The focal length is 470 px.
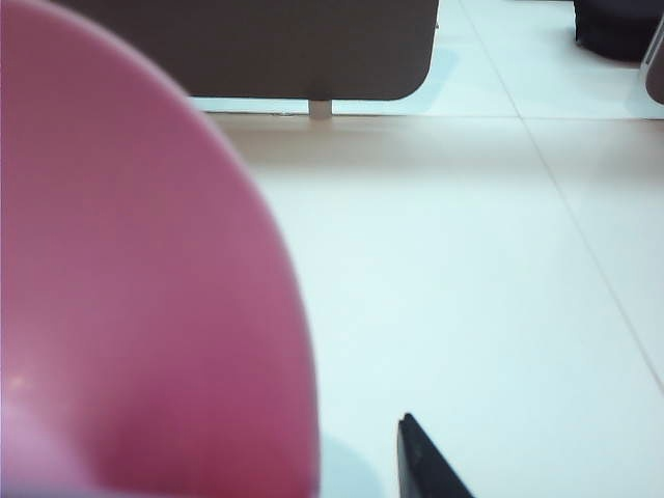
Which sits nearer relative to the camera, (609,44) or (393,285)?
(393,285)

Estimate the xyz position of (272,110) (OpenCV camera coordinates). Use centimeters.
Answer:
(-6.7, -13.9, 48.0)

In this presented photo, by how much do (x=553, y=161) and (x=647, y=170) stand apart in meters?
0.08

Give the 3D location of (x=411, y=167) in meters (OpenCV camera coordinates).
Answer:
(0.063, -0.069, 0.407)

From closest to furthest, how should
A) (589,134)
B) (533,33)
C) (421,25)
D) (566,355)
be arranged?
(566,355) → (421,25) → (589,134) → (533,33)

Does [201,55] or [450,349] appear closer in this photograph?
[450,349]

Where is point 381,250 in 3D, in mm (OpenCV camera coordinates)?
(30, 2, 331)

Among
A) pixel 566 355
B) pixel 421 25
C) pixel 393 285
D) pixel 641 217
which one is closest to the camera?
pixel 566 355

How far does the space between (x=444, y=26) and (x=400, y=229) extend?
455 mm

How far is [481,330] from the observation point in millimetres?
281

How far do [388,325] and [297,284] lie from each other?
62mm

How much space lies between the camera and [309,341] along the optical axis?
26.7 cm

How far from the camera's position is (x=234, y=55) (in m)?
0.42

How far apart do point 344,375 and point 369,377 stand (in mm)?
14

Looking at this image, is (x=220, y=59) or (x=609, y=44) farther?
(x=609, y=44)

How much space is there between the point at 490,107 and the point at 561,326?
284mm

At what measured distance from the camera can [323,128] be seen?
18.02 inches

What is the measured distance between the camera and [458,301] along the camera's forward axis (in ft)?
0.97

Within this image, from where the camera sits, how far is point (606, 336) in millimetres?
278

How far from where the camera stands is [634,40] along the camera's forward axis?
0.56 m

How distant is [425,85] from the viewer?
1.731ft

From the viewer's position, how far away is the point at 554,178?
395mm

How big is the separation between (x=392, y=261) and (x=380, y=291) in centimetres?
2.8
